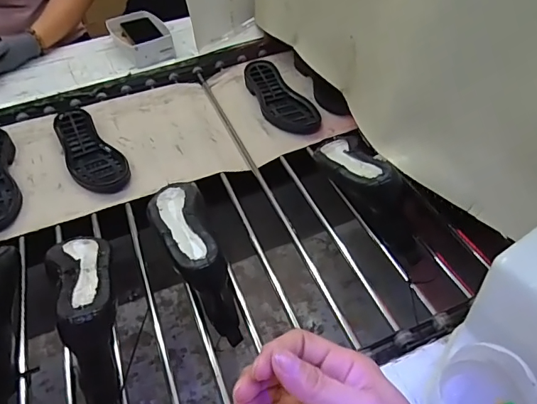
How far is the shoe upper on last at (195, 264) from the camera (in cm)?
66.4
